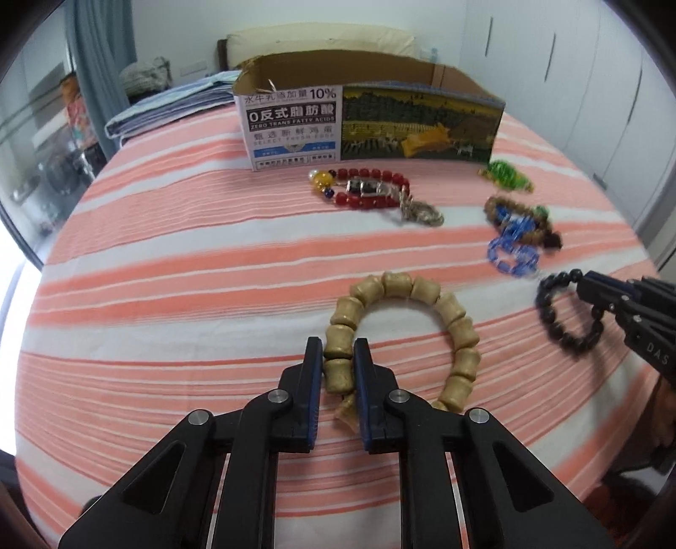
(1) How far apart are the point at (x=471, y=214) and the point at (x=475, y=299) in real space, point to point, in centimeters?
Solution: 8.9 cm
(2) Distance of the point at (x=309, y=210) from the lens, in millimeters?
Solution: 192 mm
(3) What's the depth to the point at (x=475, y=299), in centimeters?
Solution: 14.8 cm
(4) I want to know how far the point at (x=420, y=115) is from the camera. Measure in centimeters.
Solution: 20.1 cm
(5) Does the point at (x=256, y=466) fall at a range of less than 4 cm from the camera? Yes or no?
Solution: No
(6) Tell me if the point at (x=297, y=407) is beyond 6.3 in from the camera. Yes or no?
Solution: No
